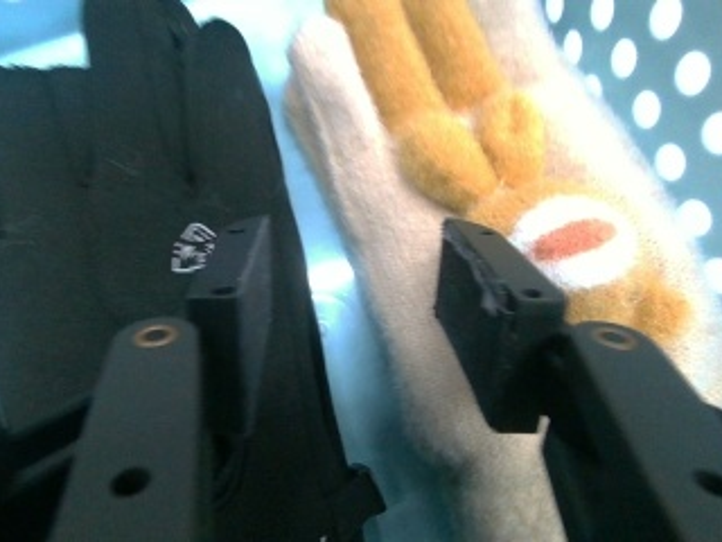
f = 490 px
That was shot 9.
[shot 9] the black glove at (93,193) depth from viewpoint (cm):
11.8
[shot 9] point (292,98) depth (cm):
15.4
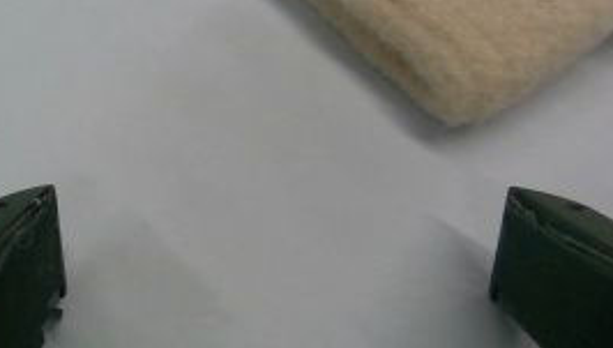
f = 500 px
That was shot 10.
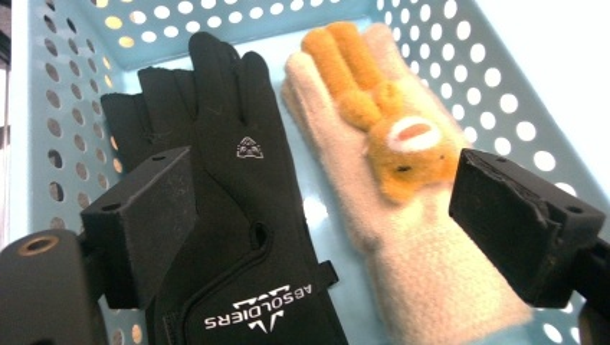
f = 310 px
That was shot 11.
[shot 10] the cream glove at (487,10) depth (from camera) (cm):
12.0
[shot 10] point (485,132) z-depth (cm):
12.8
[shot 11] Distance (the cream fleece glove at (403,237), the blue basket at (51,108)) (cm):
16.7
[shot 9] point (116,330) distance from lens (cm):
11.1
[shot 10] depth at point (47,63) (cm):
12.1
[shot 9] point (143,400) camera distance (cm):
6.0
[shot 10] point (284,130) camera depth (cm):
12.1
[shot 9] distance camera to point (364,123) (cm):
13.2
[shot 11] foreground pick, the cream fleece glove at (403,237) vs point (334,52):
cream fleece glove at (403,237)
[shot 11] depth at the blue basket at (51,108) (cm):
13.5
